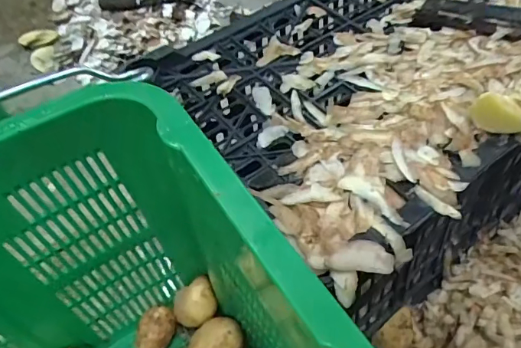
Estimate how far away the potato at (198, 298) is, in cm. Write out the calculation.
Opposite edges: (175, 317), (213, 291)
Real size ≈ 6.1 cm
Size in the image = √((213 − 175)² + (317 − 291)²) = 46 px
Focal length ≈ 460 px
Depth = focal length × real size / size in the image = 460 × 6.1 / 46 = 61.0 cm
